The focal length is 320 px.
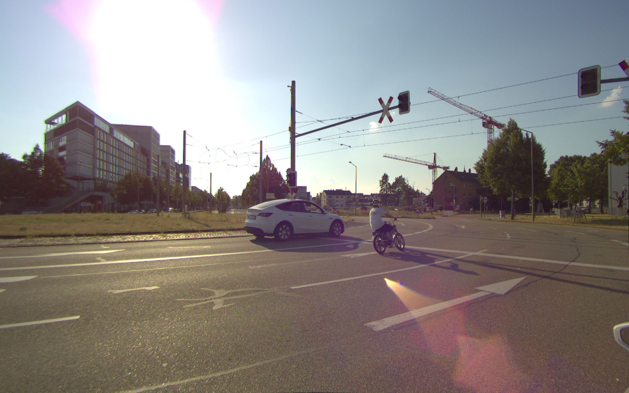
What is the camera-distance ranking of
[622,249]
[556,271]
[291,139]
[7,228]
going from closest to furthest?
[556,271] → [622,249] → [7,228] → [291,139]

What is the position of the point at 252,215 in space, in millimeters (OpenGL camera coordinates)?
(-2357, -598, -11810)

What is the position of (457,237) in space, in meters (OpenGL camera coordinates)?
(6.12, -1.60, -14.06)

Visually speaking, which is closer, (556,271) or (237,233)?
(556,271)

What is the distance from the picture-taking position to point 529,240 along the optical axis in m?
13.1

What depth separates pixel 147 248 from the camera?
9775mm

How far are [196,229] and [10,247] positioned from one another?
6.27 metres

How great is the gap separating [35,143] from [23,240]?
63.8m

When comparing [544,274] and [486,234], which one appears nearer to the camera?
[544,274]

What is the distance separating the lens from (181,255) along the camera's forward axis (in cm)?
858

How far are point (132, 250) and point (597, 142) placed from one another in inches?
1252

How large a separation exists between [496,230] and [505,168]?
77.2 feet

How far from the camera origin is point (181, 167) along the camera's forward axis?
108 feet

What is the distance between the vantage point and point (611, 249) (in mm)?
11142

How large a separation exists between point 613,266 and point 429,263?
4423 mm

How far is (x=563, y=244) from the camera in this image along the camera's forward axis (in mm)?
12189

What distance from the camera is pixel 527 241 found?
12857 millimetres

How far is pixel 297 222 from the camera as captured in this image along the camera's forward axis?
13065 millimetres

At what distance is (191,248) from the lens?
32.3 ft

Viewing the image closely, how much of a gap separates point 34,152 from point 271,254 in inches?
2806

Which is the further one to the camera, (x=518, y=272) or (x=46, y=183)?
(x=46, y=183)

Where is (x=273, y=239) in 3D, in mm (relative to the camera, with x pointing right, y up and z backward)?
(-1665, -1485, -12222)

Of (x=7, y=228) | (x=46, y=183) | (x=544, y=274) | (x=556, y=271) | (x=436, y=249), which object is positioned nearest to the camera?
(x=544, y=274)
